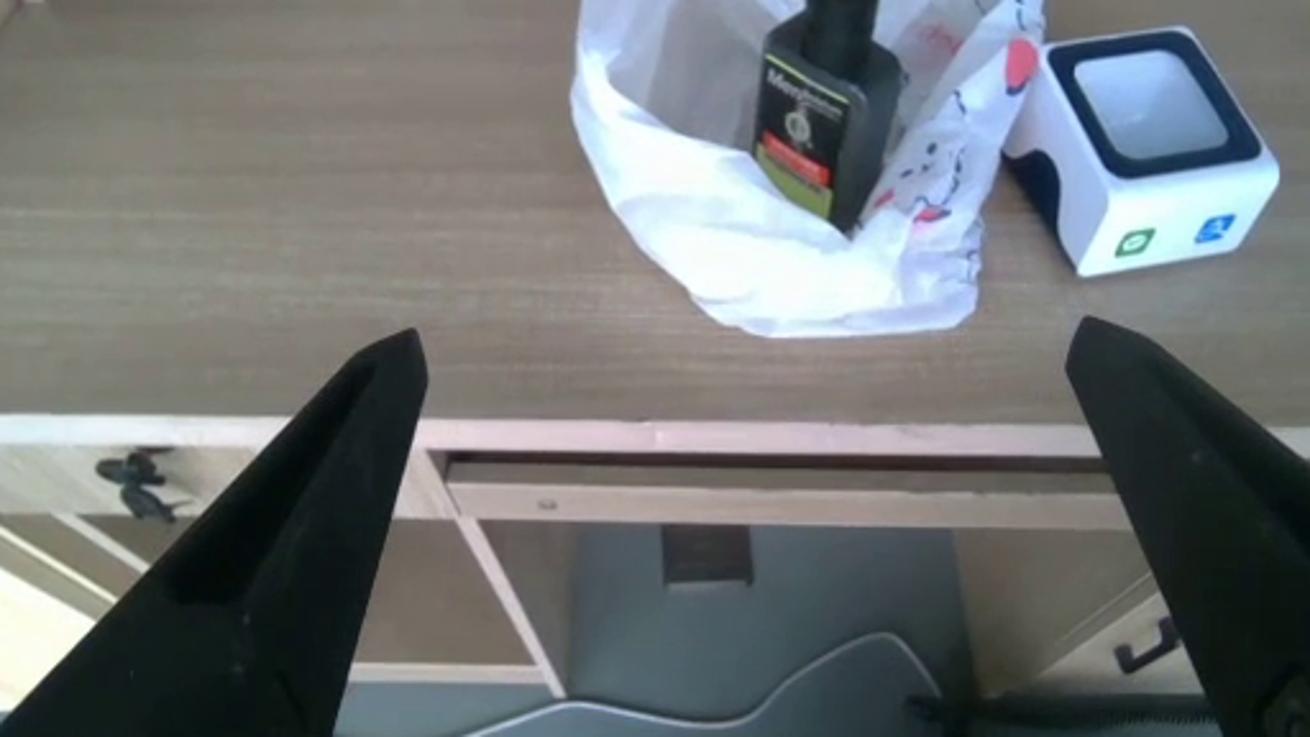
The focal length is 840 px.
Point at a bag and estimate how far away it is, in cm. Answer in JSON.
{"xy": [679, 6], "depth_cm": 48.4}
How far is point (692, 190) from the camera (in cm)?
38.4
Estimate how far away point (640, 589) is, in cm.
108.5
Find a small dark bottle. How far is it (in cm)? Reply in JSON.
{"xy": [832, 78], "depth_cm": 37.2}
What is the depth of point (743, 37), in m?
0.526
